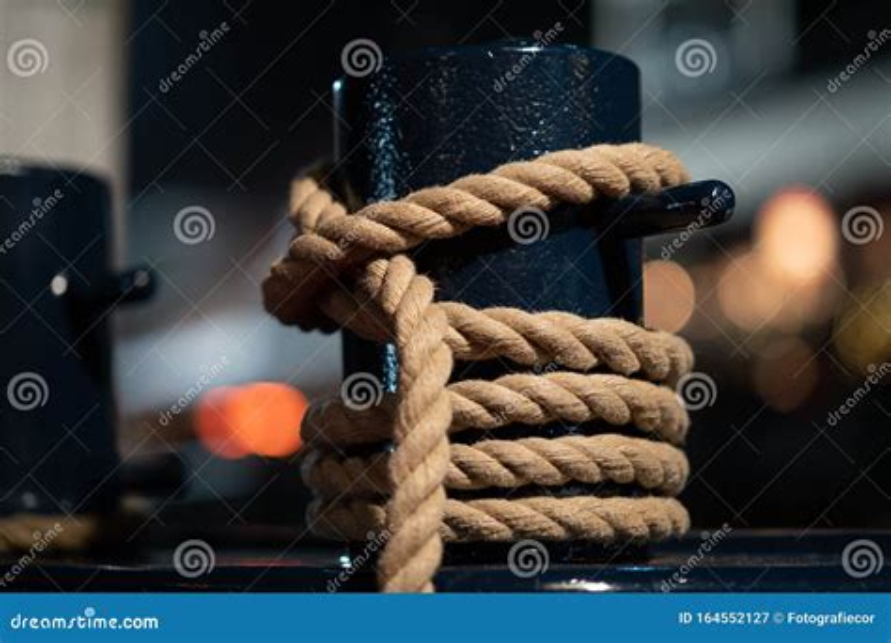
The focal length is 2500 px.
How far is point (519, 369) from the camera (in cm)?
125.5
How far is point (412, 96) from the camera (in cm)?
128.8
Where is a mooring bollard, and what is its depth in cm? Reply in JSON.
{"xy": [482, 138], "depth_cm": 127.5}
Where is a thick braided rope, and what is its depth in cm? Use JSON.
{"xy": [433, 337], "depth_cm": 118.8}
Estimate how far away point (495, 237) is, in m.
1.26
